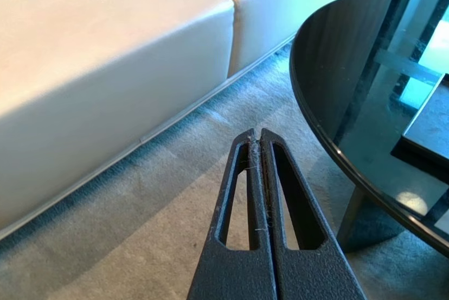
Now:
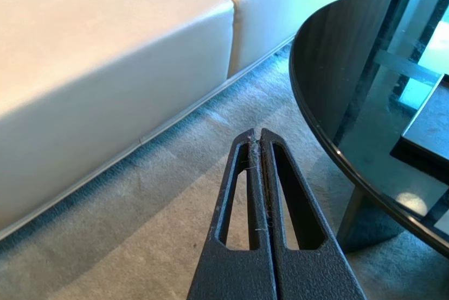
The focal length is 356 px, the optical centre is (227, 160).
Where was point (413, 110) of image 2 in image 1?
[414, 110]
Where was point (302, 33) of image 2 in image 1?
[302, 33]
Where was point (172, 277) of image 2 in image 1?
[172, 277]
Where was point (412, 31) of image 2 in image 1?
[413, 30]
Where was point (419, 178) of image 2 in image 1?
[420, 178]
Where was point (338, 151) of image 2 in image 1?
[339, 151]
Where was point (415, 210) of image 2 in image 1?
[416, 209]
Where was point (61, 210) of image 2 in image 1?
[61, 210]
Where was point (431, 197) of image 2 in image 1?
[431, 196]
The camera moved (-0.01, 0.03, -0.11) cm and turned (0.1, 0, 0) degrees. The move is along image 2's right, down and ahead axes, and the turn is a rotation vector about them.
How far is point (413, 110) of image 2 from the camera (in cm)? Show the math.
Match in image 1: (414, 110)
Lens distortion: small
With the camera's turn undone = (414, 110) rotated by (-0.1, 0, 0) degrees = (414, 111)
Shift in x = 414 - 413 = 1 px, too small to triangulate
Depth by eye ≈ 63.0 cm
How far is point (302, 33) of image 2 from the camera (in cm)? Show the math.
Match in image 1: (302, 33)
Lens distortion: small
With the camera's turn undone = (302, 33) rotated by (-0.1, 0, 0) degrees = (302, 34)
Shift in y = 34 - 33 = 1 px, too small to triangulate
Depth by eye ≈ 78.7 cm
